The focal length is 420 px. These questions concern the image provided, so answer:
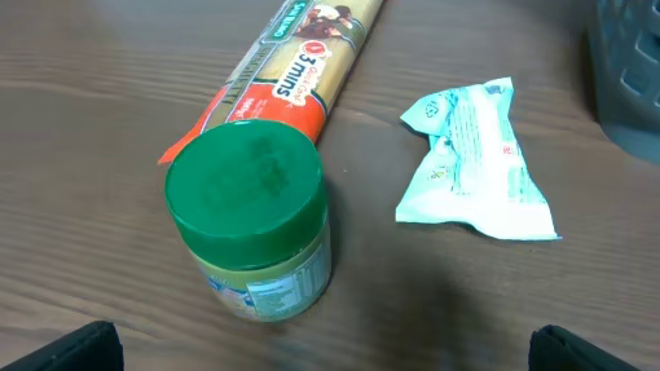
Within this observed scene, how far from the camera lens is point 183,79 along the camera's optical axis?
35.9 cm

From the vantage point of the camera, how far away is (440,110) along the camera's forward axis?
0.878 ft

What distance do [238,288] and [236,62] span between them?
248 mm

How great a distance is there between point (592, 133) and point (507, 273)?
137mm

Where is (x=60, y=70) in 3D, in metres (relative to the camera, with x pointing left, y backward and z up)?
(0.245, -0.378, 0.105)

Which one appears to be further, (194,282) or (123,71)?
(123,71)

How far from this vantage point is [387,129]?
30.6 centimetres

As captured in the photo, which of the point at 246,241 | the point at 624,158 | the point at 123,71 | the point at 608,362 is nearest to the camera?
the point at 608,362

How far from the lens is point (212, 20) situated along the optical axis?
1.386ft

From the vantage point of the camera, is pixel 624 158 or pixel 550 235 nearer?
pixel 550 235

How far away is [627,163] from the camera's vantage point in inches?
10.86

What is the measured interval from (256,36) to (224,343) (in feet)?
0.954

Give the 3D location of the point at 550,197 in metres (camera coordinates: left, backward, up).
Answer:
(-0.136, -0.260, -0.007)

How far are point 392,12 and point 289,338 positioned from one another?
1.085 feet

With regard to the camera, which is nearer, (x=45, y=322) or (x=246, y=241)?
(x=246, y=241)

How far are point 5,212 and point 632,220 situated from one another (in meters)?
0.393

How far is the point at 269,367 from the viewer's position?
201mm

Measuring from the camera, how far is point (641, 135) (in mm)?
271

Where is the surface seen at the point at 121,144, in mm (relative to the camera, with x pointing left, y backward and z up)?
(155, -310, 31)

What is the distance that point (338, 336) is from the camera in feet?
0.687

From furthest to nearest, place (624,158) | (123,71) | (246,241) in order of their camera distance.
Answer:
(123,71)
(624,158)
(246,241)

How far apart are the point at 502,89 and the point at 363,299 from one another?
15.9 centimetres

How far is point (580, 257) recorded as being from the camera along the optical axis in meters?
0.232
